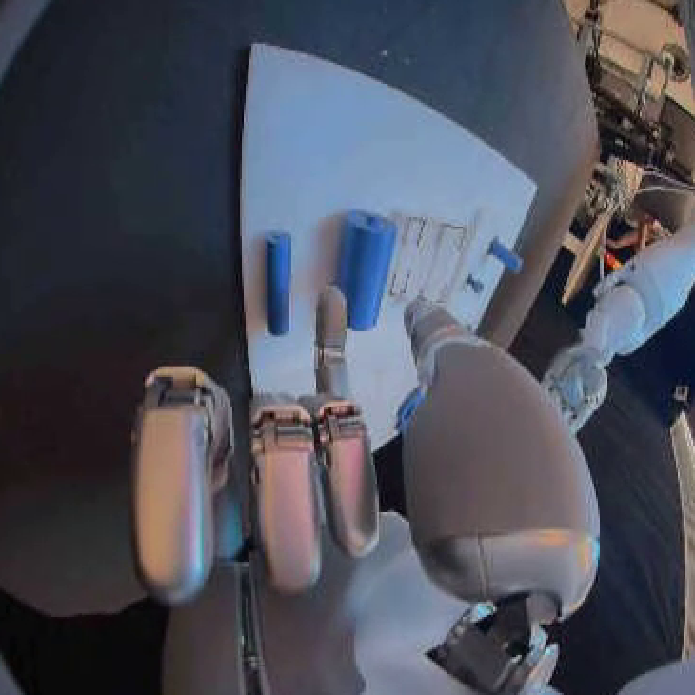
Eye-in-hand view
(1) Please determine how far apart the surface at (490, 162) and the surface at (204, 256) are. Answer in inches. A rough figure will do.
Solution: About 10 inches.
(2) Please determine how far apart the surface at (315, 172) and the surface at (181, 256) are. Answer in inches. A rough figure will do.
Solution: About 3 inches.
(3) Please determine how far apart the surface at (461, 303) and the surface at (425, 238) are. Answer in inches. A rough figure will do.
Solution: About 6 inches.
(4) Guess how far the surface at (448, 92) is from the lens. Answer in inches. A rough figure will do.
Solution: The camera is 6 inches from the surface at (448, 92).
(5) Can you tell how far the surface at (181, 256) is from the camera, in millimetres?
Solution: The camera is 114 millimetres from the surface at (181, 256).
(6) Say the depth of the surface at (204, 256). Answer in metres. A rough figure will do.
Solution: Close to 0.12 metres.
